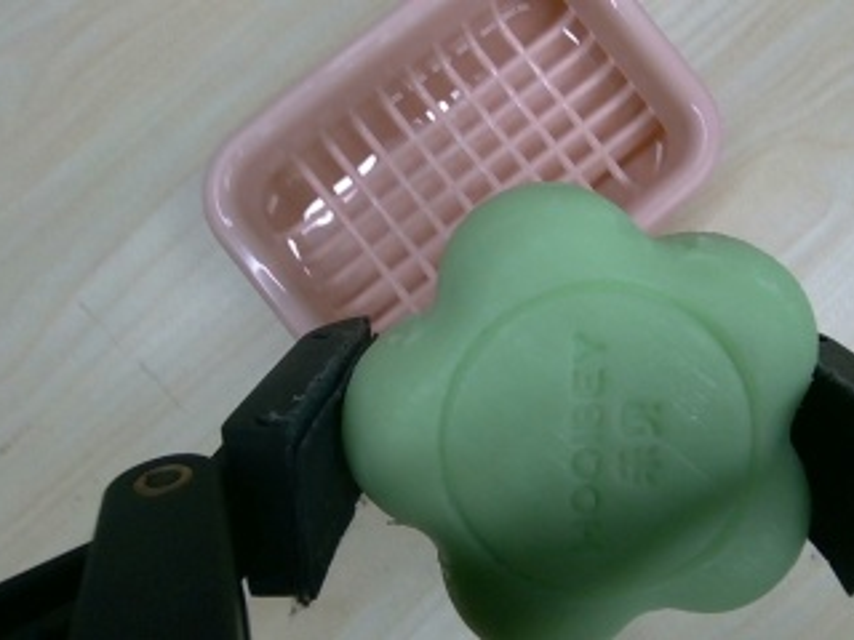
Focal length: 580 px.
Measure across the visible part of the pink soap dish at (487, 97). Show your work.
Physical span ~ 13.0 cm
Edges: (214, 229), (684, 61)
Span in the image = sqrt((684 - 214)**2 + (229 - 61)**2) = 499 px
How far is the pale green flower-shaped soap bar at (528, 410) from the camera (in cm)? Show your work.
Physical span ~ 5.7 cm
Edges: (348, 402), (788, 423)
Span in the image = sqrt((788 - 348)**2 + (423 - 402)**2) = 441 px
Distance = focal length * physical span / span in the image = 580 * 5.7 / 441 = 7.5 cm
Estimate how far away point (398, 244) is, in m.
0.165
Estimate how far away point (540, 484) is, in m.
0.072
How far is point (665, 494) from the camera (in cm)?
7.2
